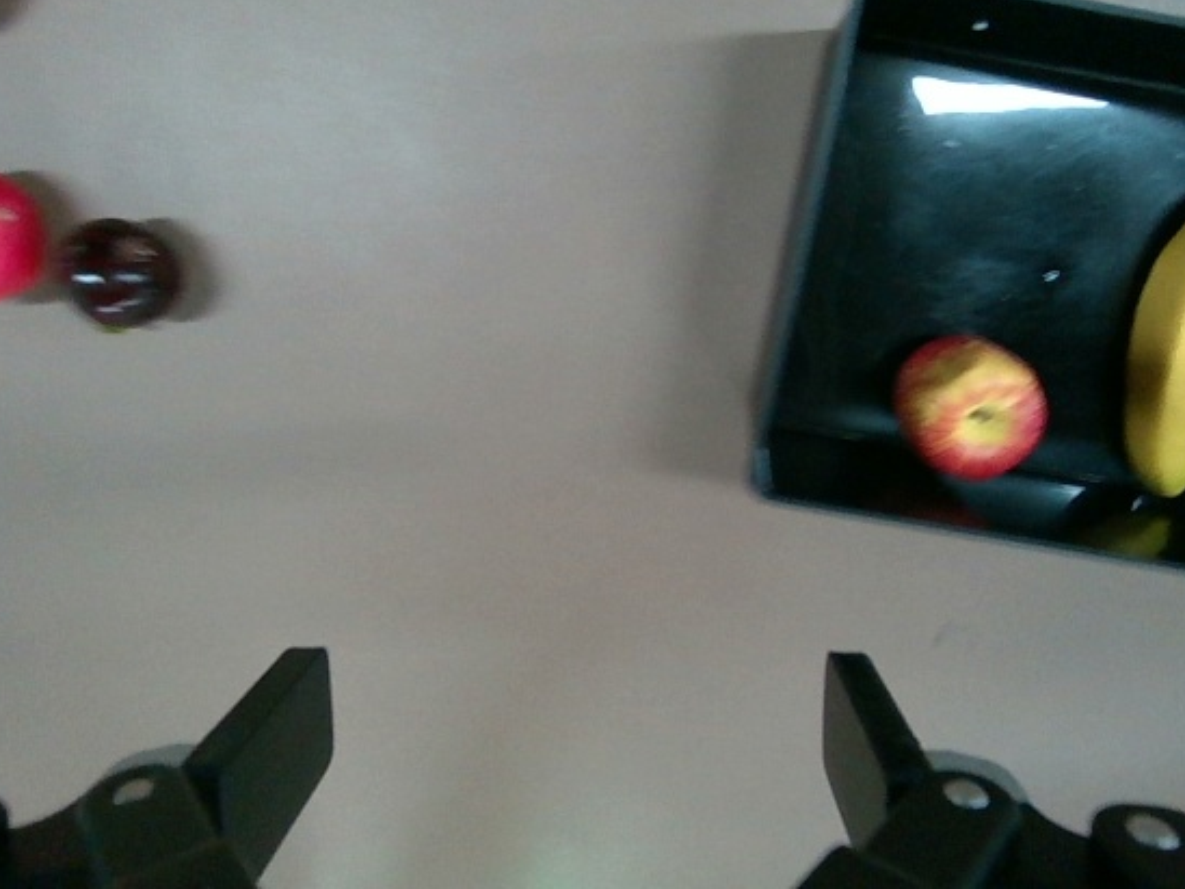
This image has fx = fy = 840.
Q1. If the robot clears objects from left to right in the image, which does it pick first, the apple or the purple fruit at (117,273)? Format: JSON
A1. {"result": "the purple fruit"}

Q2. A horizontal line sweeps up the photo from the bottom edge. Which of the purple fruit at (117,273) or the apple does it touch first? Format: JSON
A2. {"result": "the apple"}

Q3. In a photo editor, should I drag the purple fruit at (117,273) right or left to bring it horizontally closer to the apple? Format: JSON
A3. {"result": "right"}

